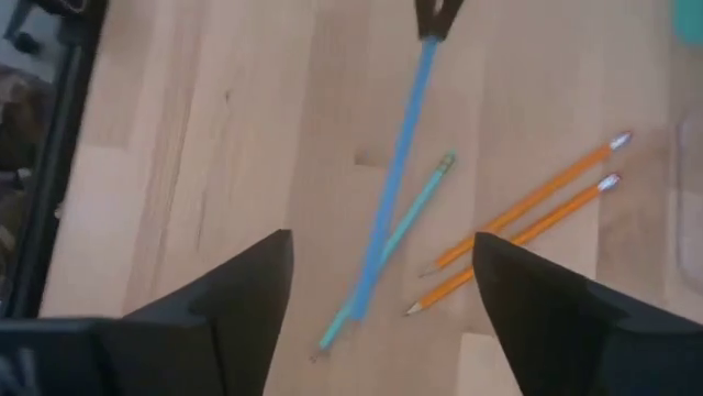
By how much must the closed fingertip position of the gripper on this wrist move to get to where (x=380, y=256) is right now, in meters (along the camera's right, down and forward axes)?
(0.012, 0.025, 0.157)

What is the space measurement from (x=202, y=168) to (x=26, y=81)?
0.566 ft

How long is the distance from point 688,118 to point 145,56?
0.437m

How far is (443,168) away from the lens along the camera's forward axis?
270 millimetres

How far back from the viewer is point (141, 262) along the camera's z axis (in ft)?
0.904

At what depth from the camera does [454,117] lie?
278 millimetres

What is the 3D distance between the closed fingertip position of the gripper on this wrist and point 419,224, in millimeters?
165

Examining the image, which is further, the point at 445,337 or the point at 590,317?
the point at 445,337

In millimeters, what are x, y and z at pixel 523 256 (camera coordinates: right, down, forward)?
(43, 14, 88)

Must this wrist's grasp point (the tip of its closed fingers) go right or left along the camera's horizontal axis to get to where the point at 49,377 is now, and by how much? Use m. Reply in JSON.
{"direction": "left", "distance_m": 0.040}

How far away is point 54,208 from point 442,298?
1.036 ft

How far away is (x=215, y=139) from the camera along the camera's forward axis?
11.26 inches

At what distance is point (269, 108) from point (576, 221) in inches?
9.89

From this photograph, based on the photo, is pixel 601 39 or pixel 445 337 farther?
pixel 601 39

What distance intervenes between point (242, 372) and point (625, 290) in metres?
0.288

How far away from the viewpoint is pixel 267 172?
280 mm

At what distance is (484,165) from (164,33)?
0.945 feet

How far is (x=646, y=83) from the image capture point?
0.274 meters

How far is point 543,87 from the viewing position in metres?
0.278

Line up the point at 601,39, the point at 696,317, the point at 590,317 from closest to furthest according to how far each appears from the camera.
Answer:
the point at 590,317 → the point at 696,317 → the point at 601,39

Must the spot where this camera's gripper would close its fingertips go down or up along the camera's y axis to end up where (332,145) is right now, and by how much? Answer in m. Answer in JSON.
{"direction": "up", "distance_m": 0.060}

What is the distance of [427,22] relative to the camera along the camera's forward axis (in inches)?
7.60

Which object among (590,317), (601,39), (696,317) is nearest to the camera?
(590,317)

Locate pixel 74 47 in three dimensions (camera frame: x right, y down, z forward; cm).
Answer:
(-23.3, -12.7, 29.8)

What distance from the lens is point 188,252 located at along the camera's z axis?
0.275 meters

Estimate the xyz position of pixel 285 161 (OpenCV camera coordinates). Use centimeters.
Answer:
(-5.1, -2.9, 28.0)

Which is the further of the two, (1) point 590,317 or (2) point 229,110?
(2) point 229,110
